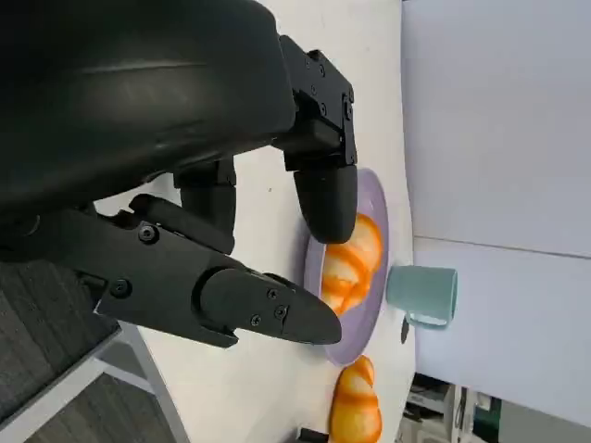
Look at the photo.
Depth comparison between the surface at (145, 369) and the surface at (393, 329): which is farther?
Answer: surface at (393, 329)
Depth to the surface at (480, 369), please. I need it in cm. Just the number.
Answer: 76.0
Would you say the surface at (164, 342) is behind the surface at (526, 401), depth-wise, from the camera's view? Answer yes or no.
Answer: No.
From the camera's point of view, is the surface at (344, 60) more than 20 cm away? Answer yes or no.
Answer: Yes.
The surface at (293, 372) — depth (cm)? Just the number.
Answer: 33.3
